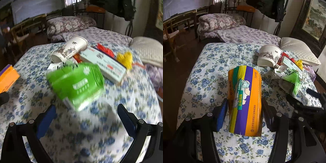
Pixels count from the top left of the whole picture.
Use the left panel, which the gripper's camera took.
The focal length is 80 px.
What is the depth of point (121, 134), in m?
0.099
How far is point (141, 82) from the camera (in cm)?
16.5
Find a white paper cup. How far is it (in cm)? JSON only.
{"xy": [71, 49], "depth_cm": 17.1}
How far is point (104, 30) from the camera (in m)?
1.045
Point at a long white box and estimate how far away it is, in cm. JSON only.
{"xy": [103, 63], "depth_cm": 16.0}
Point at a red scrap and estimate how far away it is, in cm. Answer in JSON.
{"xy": [105, 50], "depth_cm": 18.0}
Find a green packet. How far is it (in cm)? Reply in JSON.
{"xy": [78, 83], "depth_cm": 10.7}
